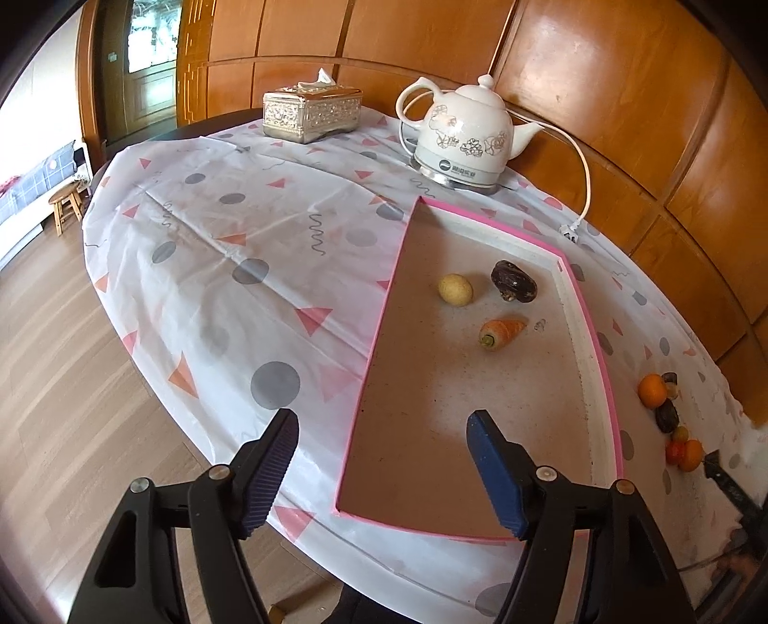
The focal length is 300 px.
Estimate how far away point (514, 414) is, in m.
0.182
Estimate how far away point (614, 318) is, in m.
0.300
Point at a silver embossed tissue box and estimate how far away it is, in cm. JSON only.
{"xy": [312, 112], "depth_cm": 38.6}
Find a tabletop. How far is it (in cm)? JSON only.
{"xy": [216, 250], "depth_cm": 22.1}
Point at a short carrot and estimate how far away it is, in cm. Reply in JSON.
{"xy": [502, 331], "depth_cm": 19.8}
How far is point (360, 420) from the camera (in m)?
0.160
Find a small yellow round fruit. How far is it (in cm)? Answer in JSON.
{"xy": [455, 289], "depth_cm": 21.7}
